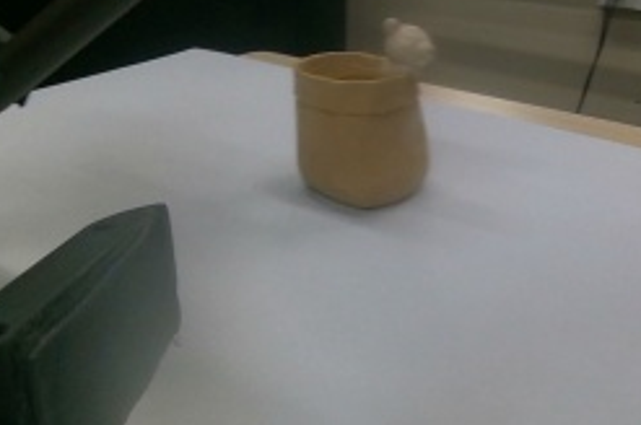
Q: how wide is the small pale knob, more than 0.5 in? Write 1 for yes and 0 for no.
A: 1
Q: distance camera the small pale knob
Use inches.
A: 12.5 in
